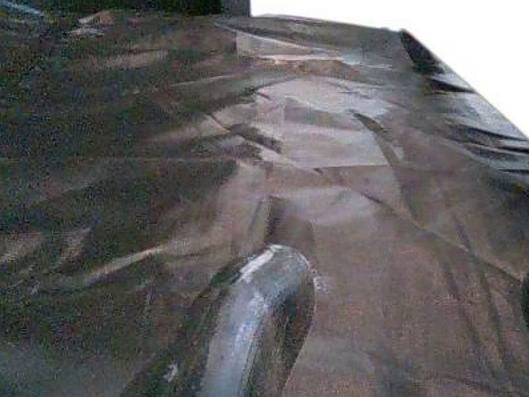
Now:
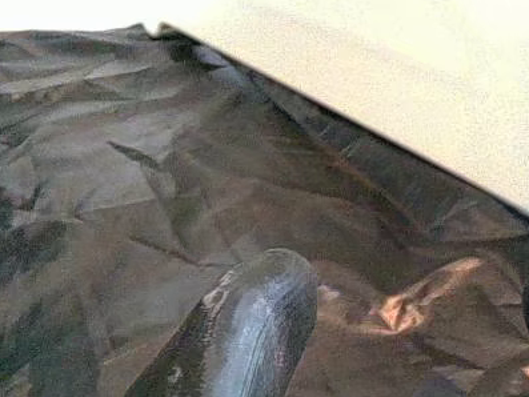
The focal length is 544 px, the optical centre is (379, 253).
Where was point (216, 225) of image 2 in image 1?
[444, 200]
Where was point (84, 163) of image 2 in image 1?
[328, 124]
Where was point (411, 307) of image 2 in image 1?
out of view
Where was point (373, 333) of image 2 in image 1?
out of view
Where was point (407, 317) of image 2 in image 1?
out of view
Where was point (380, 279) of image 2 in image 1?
out of view
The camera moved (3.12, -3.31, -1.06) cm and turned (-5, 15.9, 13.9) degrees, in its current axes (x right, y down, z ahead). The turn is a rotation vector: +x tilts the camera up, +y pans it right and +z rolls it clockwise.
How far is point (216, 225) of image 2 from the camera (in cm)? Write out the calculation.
Match in image 1: (444, 200)
Lens distortion: small
Without the rotation = (444, 200) rotated by (5, -15.9, -13.9) degrees = (272, 155)
Shift in y = 155 - 225 = -70 px
Pixels from centre = 155 - 253 = -98 px
Depth = (focal length * move down - pixels from centre * move ahead) / shift = (544 * (-3.31) - (-98) * (-1.06)) / (-70) = (-1800.64 - 103.88) / (-70) = -1904.52 / (-70) = 27.2 cm
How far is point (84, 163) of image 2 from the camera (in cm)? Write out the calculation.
Match in image 1: (328, 124)
Lens distortion: small
Without the rotation = (328, 124) rotated by (5, -15.9, -13.9) degrees = (125, 98)
Shift in y = 98 - 163 = -65 px
Pixels from centre = 98 - 253 = -155 px
Depth = (focal length * move down - pixels from centre * move ahead) / shift = (544 * (-3.31) - (-155) * (-1.06)) / (-65) = (-1800.64 - 164.3) / (-65) = -1964.94 / (-65) = 30.2 cm
